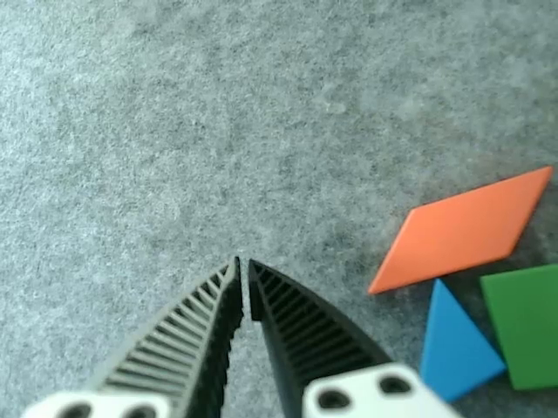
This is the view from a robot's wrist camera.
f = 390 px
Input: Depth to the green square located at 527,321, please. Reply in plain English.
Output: Looks like 0.124 metres.
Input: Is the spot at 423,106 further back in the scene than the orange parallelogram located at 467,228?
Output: Yes
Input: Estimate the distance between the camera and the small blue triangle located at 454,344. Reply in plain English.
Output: About 0.124 metres from the camera.
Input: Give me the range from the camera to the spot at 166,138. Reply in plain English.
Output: Depth: 0.196 metres.
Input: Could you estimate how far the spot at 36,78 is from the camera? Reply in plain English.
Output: That's 0.238 metres.
